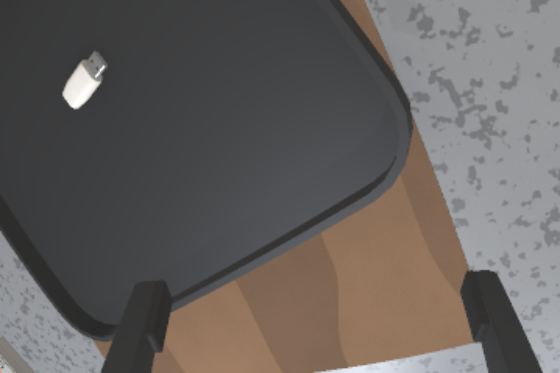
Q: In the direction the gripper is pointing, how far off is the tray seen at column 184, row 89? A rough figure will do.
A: 8 cm
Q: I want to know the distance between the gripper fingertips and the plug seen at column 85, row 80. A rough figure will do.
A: 12 cm
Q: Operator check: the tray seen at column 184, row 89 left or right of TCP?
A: Left
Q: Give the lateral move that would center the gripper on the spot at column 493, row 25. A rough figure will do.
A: Right 6 cm
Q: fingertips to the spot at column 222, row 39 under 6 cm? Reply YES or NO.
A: NO
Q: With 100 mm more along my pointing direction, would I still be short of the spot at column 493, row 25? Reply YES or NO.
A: NO
